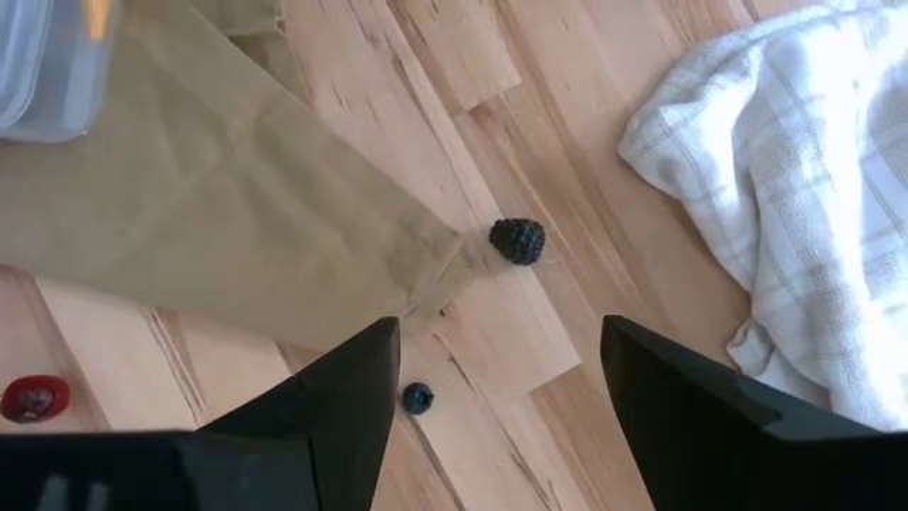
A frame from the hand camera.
Q: Robot, how far forward along the approach axis is the brown bag at (213, 213) from your fingertips?
[a] 6.9 in [b] 4.9 in
A: [b]
Q: Looking at this frame, should the TCP go left to align with the brown bag at (213, 213)?
[a] No [b] Yes
A: [b]
